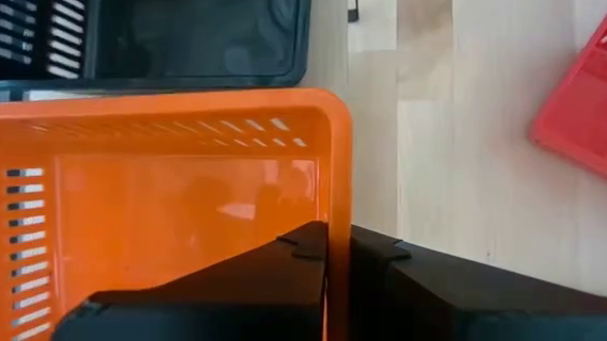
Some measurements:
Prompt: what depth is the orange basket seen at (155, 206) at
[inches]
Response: Roughly 7.1 in.

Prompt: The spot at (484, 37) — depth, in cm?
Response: It's roughly 30.1 cm from the lens.

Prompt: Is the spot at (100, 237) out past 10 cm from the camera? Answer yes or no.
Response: Yes.

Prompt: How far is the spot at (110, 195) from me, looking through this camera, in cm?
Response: Approximately 18.6 cm.

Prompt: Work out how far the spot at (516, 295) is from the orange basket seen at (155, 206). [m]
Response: Best guess: 0.173 m.

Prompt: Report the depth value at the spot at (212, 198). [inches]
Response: It's about 6.9 in away.

